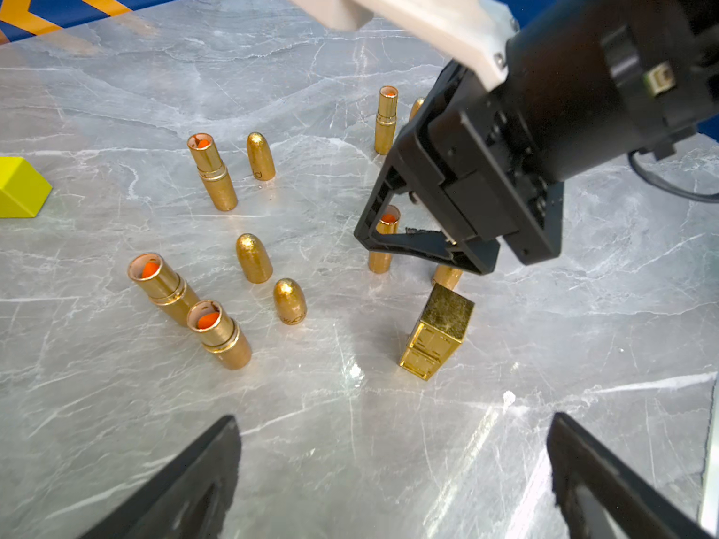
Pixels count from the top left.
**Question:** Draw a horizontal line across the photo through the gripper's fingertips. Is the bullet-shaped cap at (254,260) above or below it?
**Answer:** above

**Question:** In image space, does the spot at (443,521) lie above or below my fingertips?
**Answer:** below

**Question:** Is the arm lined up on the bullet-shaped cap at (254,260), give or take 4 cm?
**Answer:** no

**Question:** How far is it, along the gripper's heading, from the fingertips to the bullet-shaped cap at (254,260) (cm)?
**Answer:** 12.5 cm

